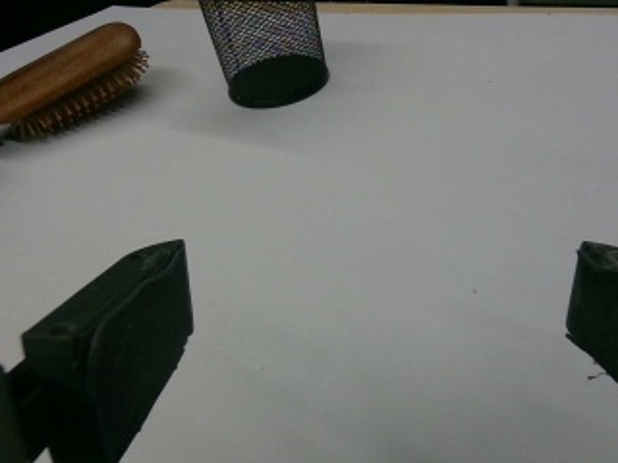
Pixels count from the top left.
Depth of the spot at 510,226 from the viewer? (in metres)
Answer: 0.191 metres
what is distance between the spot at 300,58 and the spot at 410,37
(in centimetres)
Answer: 12.8 centimetres
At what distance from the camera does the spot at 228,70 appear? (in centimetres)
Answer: 31.4 centimetres
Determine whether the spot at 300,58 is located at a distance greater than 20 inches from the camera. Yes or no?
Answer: no
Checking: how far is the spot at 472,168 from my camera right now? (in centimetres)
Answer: 22.6 centimetres
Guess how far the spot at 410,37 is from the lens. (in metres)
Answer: 0.371 metres
